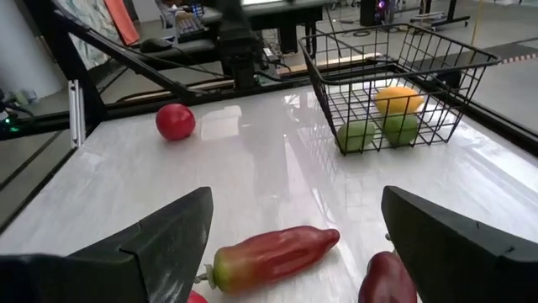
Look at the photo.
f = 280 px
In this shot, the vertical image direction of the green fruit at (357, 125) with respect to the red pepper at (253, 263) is up.
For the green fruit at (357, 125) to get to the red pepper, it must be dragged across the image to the left.
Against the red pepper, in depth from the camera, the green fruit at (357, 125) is farther.
